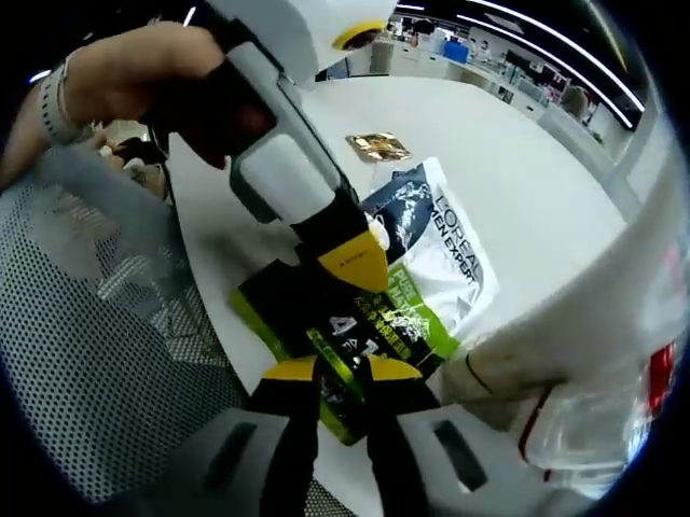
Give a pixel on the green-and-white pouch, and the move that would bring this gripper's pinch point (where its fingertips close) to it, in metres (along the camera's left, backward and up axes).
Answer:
(431,269), offset (-0.045, -0.008, 0.048)

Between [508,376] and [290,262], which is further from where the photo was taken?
[290,262]

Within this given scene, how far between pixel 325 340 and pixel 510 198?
0.877 feet

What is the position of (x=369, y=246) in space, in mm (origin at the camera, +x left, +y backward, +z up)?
(-11, -93, 5)

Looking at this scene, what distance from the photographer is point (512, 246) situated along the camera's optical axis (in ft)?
0.585

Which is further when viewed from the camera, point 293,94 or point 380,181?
point 380,181

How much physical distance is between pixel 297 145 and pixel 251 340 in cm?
11.5

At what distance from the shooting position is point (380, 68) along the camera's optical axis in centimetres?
253.9

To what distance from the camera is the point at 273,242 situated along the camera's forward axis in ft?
0.538

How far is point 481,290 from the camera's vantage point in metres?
0.141

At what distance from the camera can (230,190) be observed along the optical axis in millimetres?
193

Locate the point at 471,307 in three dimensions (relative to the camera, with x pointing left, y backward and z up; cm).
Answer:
(-9.0, -13.7, -3.5)

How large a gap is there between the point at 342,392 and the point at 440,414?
0.071 meters

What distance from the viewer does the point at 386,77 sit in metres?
0.470

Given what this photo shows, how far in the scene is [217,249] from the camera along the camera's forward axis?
158 mm

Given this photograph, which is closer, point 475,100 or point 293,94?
point 293,94

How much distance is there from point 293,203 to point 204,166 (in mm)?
226

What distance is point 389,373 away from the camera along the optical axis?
0.282 ft
